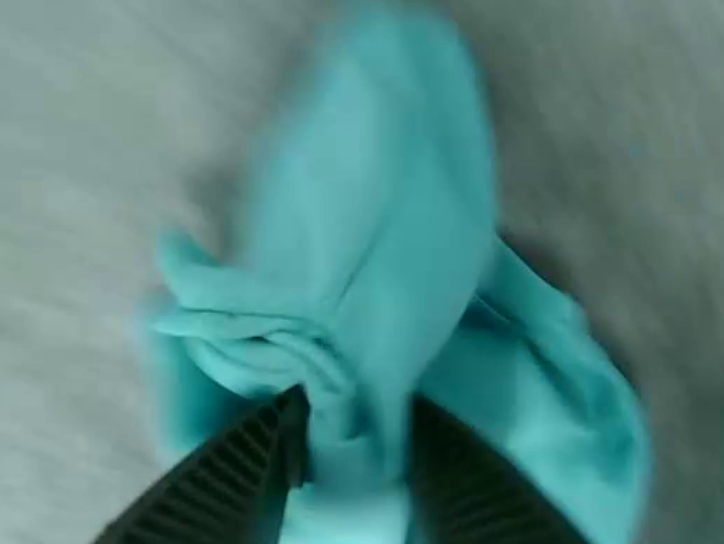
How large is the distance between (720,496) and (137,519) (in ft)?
0.775

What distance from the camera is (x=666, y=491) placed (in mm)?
247

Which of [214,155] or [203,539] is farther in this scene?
[214,155]

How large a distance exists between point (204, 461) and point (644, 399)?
0.180m

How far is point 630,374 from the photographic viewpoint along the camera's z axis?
228 mm

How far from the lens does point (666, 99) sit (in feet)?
0.647

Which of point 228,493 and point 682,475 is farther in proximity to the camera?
point 682,475

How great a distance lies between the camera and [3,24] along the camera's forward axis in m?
0.196

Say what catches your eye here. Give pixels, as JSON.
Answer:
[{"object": "teal shirt", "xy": [388, 267]}]

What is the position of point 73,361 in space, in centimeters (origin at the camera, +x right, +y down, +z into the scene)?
(-10.6, 3.3, 23.3)

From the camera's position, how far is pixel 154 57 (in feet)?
0.645

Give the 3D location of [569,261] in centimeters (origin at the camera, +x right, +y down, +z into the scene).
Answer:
(6.9, -0.3, 21.5)

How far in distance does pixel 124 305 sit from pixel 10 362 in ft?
0.170

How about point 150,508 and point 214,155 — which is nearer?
point 150,508

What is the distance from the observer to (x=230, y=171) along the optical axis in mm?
207

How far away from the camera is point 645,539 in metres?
0.255

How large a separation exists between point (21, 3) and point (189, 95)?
0.056m

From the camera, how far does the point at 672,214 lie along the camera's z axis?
0.683 feet
